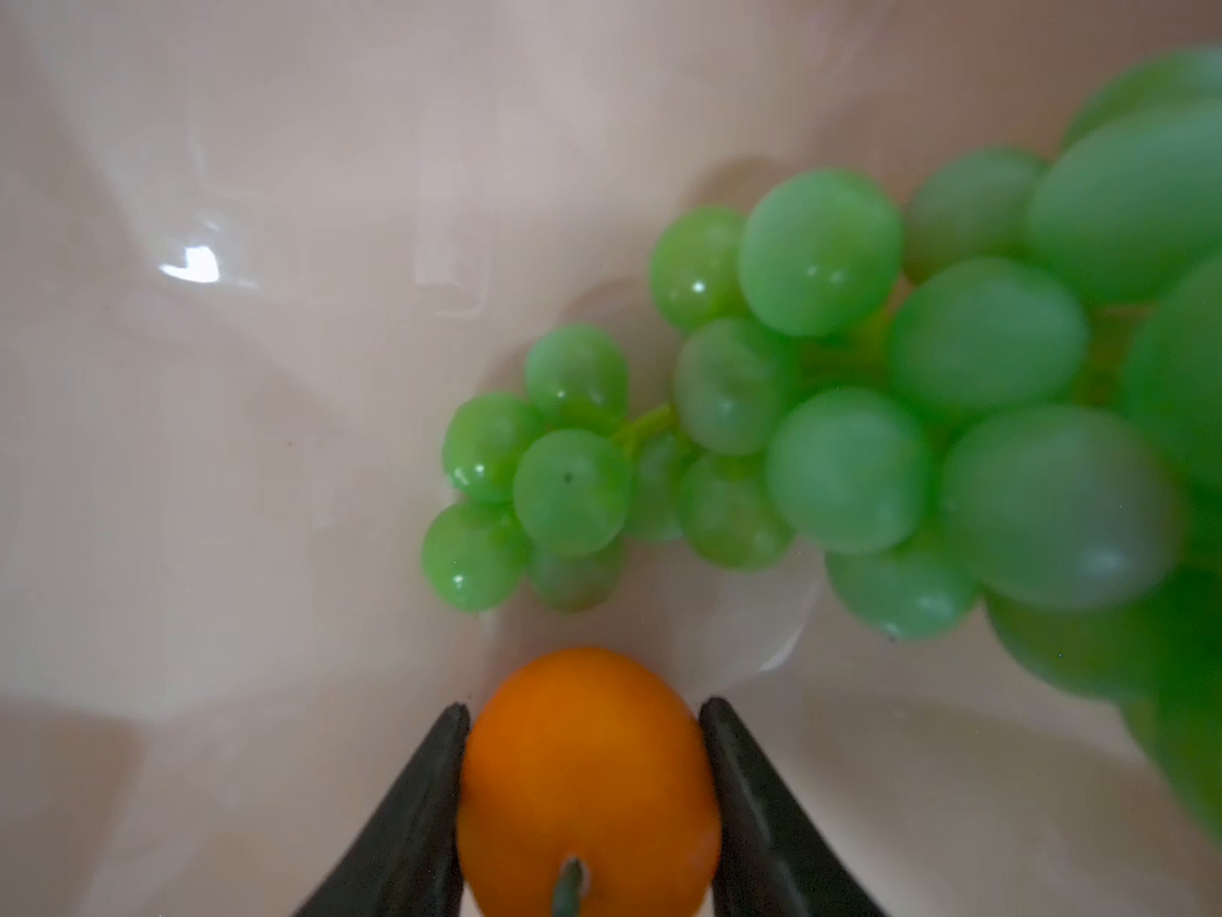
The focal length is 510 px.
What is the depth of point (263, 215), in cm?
7.9
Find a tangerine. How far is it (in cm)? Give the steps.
Location: (588, 778)
Edges: (460, 782), (712, 782)
Apparent size = 712 − 460 = 252 px
Real size ≈ 3.8 cm
Distance from the camera = focal length × real size ÷ apparent size = 510 × 3.8 ÷ 252 = 7.7 cm
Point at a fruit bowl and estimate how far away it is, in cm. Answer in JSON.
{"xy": [237, 231], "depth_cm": 7.8}
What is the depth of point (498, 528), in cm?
8.4
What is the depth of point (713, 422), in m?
0.07
